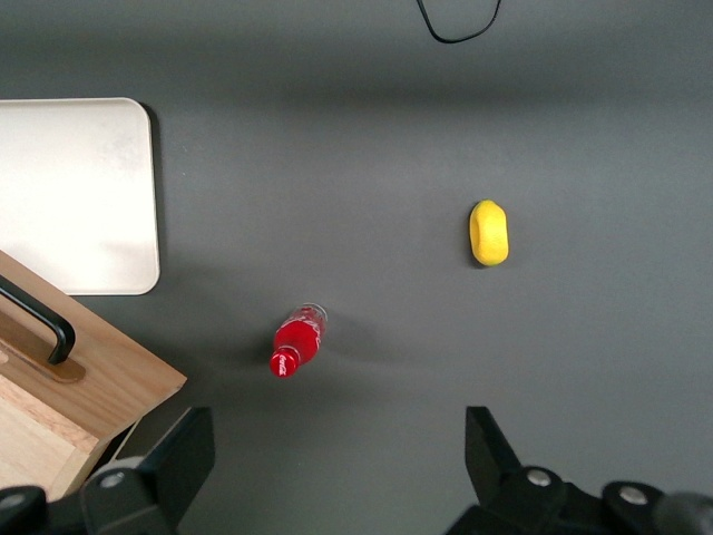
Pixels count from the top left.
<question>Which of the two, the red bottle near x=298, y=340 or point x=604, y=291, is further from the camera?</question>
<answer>point x=604, y=291</answer>
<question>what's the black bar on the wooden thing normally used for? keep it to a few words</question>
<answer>pulling it open</answer>
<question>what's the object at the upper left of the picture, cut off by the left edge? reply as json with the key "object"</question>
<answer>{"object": "white tray"}</answer>
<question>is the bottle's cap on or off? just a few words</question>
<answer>cap is on</answer>
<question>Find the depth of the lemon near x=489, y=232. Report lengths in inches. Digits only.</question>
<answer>21.3</answer>
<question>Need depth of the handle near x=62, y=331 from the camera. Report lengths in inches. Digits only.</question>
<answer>13.6</answer>
